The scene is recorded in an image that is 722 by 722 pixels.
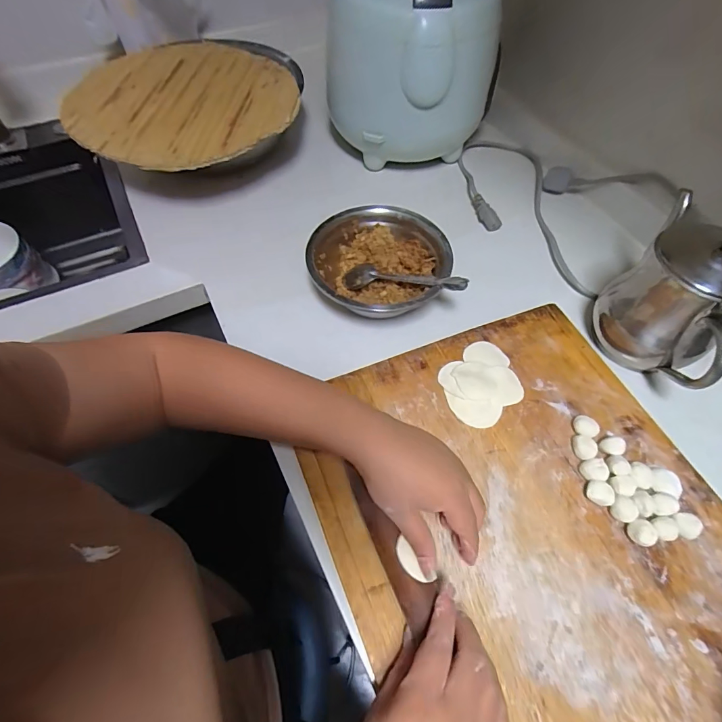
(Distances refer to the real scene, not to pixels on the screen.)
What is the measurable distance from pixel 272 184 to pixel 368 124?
0.179 m

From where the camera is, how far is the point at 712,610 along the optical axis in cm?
33.3

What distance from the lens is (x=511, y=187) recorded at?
66.5cm

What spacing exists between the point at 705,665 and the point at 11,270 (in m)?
1.002

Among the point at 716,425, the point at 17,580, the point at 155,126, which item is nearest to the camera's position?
the point at 17,580

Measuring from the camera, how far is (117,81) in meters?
0.627

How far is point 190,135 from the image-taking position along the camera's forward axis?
552mm

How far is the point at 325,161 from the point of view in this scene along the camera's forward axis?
67.7 centimetres

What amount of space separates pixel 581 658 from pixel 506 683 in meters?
0.063

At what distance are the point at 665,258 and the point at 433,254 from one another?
0.243 meters

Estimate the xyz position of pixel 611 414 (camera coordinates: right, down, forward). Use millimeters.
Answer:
(264, 56, 426)

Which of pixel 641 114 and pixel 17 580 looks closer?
pixel 17 580

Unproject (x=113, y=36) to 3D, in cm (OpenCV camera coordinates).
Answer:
(-41.8, -54.8, 68.3)

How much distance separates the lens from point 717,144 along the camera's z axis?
1.091 meters

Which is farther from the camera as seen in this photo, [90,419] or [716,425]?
[716,425]

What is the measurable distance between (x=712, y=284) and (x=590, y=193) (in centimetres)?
32.2

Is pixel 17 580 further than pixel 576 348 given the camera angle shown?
No

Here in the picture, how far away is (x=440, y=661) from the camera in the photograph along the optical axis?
0.872 feet

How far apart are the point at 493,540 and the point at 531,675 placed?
97 millimetres

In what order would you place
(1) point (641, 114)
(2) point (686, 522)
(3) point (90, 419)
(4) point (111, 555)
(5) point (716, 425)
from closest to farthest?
(4) point (111, 555) < (3) point (90, 419) < (2) point (686, 522) < (5) point (716, 425) < (1) point (641, 114)

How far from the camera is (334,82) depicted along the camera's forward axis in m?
0.642

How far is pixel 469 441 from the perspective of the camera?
1.339 ft

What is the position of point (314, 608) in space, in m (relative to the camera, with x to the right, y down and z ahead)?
(-0.071, 0.378, 0.618)
